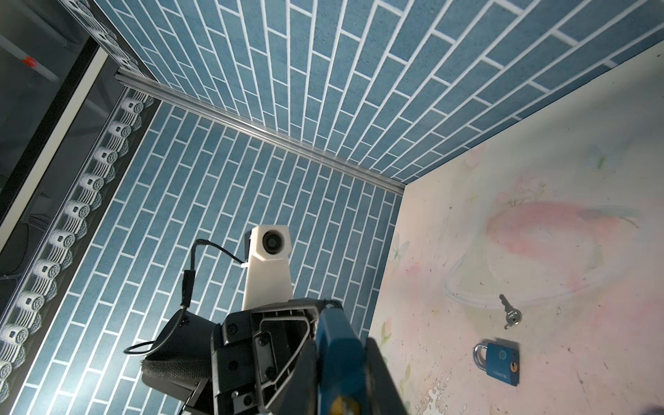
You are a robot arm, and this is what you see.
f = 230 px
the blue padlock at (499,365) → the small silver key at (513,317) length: 5.9 centimeters
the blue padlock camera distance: 28.8 centimeters
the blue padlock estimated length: 6.0 centimeters
